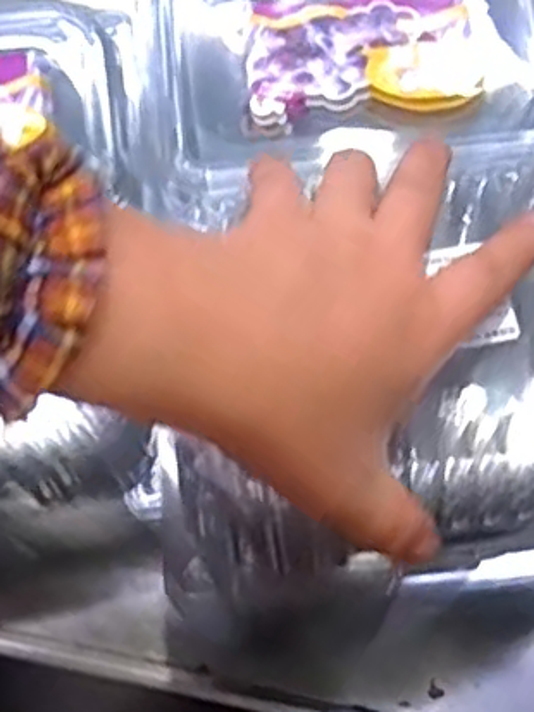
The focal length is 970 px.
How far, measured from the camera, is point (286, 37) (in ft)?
1.461

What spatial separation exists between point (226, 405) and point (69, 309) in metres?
0.053

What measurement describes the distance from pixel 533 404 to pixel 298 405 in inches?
4.16

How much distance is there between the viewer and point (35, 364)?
0.742 feet

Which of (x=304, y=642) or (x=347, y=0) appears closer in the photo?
(x=347, y=0)

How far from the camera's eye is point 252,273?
264 mm

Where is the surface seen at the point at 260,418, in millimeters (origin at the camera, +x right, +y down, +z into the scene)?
(-2, 17, 260)

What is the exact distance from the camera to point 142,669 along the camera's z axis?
51.6 cm

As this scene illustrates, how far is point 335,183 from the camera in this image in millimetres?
335

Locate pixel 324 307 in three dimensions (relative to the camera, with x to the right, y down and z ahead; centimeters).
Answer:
(1.6, -1.4, 27.4)

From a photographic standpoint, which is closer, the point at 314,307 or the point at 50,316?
the point at 50,316

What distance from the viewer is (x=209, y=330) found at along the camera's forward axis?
24.8 cm

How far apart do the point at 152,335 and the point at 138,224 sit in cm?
2.9

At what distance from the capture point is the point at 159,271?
0.795 feet

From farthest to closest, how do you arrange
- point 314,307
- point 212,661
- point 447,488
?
point 212,661
point 447,488
point 314,307

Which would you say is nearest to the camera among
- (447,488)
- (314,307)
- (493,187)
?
(314,307)

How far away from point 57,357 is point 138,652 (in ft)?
1.106

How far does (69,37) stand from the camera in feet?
1.850

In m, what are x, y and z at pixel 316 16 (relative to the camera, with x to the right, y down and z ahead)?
(0.023, -0.155, 0.448)

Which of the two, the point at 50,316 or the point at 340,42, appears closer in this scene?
the point at 50,316

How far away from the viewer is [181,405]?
250 mm

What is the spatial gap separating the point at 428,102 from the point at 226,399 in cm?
23.6

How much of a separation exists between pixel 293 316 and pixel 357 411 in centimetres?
3.4
